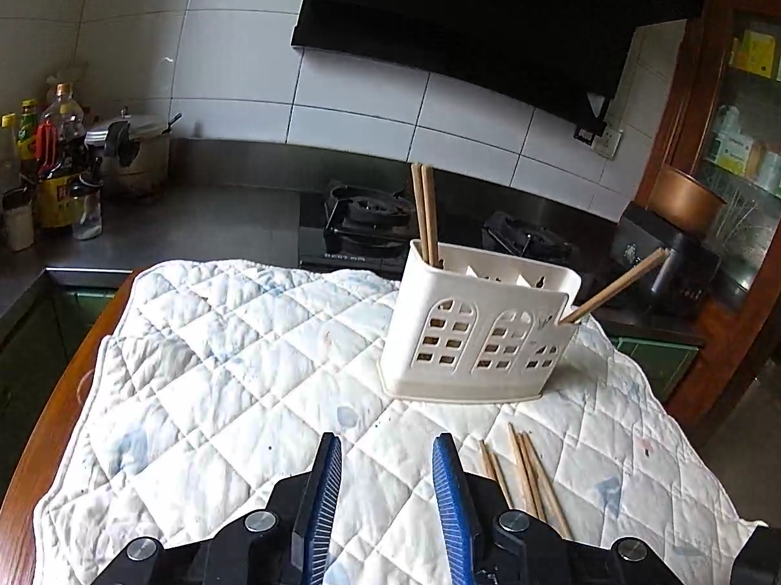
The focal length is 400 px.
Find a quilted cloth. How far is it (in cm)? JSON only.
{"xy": [227, 378], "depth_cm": 36.3}
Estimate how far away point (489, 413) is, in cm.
41.0
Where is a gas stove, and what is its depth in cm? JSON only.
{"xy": [368, 217], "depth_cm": 77.9}
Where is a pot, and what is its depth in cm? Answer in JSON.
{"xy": [136, 145], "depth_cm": 64.4}
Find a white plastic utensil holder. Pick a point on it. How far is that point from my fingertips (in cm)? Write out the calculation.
Where the fingertips would meet: at (386, 448), depth ≈ 13.1 cm
White plastic utensil holder: at (480, 327), depth ≈ 35.5 cm
Ahead = object depth − fingertip depth = 35.5 − 13.1 = 22.4 cm
Right of the fingertips ≈ 8.5 cm
Down from the fingertips ≈ -5.1 cm
Straight-line distance = √(ahead² + right² + down²) = √(22.4² + 8.5² + (-5.1)²) = 24.5 cm
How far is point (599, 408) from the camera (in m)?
0.46
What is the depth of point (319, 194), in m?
0.97
